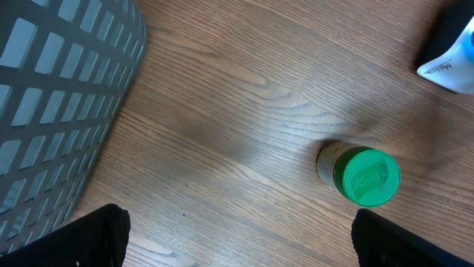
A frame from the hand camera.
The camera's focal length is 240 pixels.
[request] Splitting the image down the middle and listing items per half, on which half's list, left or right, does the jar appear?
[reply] right
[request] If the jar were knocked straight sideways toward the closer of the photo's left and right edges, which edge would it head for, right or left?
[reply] right
